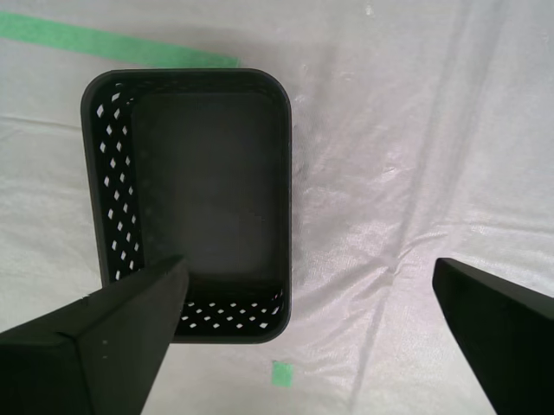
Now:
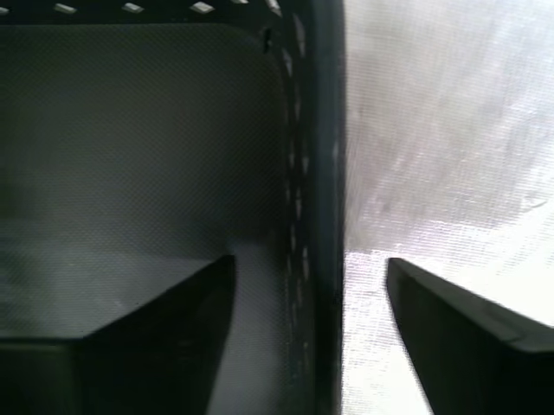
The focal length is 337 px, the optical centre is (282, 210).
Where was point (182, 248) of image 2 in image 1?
[237, 184]
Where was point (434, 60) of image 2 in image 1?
[343, 107]
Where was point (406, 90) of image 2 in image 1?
[331, 119]
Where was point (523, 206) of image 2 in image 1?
[384, 169]
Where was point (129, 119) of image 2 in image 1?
[218, 130]
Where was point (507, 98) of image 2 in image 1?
[375, 123]
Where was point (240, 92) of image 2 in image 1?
[263, 120]
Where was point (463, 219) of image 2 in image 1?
[358, 174]
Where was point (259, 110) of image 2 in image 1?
[270, 127]
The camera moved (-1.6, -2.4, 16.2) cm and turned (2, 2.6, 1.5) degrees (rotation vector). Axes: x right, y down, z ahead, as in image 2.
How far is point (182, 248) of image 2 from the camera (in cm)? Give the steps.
In image 1: (237, 184)
Lens distortion: small
Corrected for the turn = (237, 184) rotated by (-2, -2.6, -1.5) degrees = (221, 197)
Parallax in y = 197 - 248 = -51 px
Pixels from centre = 197 - 210 = -13 px
Depth = (focal length × move down - pixels from centre × move ahead) / parallax = (337 × (-2.4) - (-13) × 16.2) / (-51) = (-808.8 - (-210.6)) / (-51) = -598.2 / (-51) = 11.7 cm
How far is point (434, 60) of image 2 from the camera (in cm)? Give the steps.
In image 1: (343, 107)
Lens distortion: small
Corrected for the turn = (343, 107) rotated by (-2, -2.6, -1.5) degrees = (324, 119)
Parallax in x = 324 - 434 = -110 px
Pixels from centre = 324 - 282 = 42 px
Depth = (focal length × move right - pixels from centre × move ahead) / parallax = (337 × (-1.6) - 42 × 16.2) / (-110) = (-539.2 - 680.4) / (-110) = -1219.6 / (-110) = 11.1 cm
